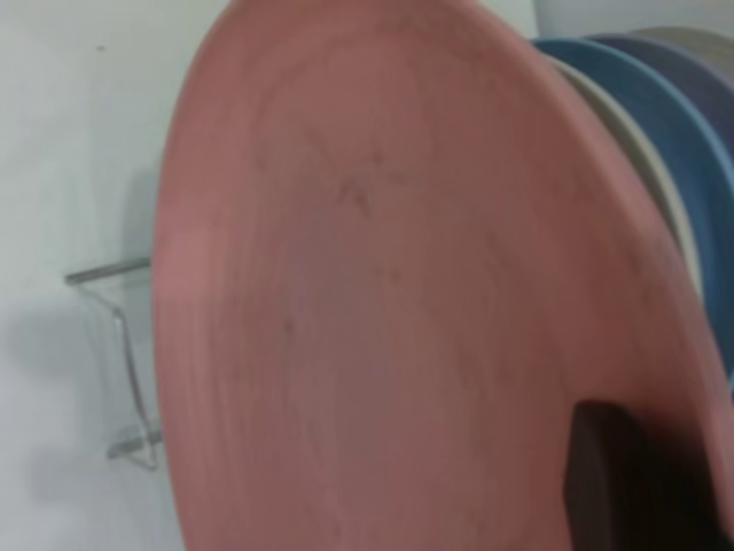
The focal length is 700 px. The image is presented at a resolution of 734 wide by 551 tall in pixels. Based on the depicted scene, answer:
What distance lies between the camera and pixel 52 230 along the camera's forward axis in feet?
1.118

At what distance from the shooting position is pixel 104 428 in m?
0.348

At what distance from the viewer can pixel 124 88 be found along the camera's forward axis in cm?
36.0

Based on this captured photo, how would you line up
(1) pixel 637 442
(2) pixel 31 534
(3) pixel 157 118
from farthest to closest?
1. (3) pixel 157 118
2. (2) pixel 31 534
3. (1) pixel 637 442

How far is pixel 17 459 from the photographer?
1.081 feet

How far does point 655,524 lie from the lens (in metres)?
0.088

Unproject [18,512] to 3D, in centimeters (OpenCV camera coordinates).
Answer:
(-16.0, 10.8, 32.8)

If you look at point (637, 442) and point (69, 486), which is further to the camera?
point (69, 486)

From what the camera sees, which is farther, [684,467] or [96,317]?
[96,317]

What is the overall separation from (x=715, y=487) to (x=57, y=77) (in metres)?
0.338

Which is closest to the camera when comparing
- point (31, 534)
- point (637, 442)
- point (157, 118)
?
point (637, 442)

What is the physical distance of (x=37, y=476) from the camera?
333mm

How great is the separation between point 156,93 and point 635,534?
340 mm

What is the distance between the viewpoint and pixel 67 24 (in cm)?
34.9

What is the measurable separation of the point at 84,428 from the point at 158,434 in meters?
0.036

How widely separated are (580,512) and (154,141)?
31.3 cm

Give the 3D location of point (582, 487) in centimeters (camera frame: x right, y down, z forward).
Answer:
(3.4, 3.2, 10.9)

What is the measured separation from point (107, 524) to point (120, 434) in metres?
0.043

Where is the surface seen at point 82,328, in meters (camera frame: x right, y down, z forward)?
(-0.137, 0.023, 0.345)

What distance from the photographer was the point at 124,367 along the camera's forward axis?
35.4 cm

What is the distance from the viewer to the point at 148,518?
1.168 feet

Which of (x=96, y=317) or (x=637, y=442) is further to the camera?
(x=96, y=317)

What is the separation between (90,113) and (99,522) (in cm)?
20.3
